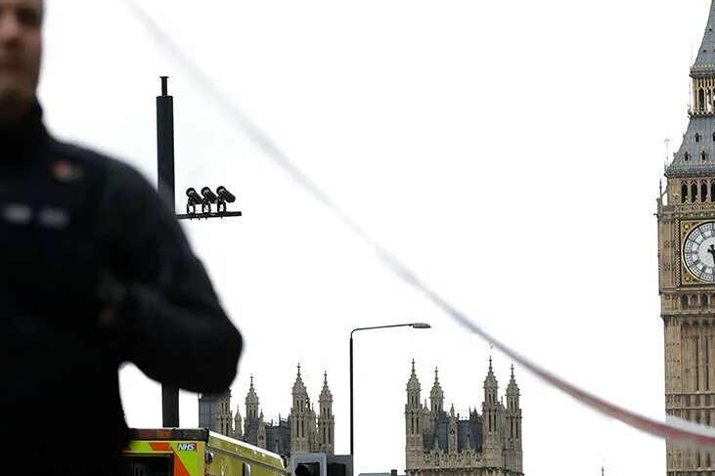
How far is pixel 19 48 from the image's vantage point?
3246mm

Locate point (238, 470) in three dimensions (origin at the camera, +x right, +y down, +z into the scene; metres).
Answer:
(-1.06, 2.07, 20.75)

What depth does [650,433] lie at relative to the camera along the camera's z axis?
6.13 m

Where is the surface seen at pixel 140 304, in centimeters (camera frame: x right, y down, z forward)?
(-30, 9, 320)

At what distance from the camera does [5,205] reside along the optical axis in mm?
3156

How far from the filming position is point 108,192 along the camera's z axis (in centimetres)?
328

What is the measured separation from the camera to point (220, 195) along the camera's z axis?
31.7 m

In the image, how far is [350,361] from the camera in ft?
170

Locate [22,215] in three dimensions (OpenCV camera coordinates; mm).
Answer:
(-453, -31, 3152)

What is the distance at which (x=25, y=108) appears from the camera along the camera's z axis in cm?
326

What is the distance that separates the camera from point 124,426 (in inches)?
129

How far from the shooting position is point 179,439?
1953cm
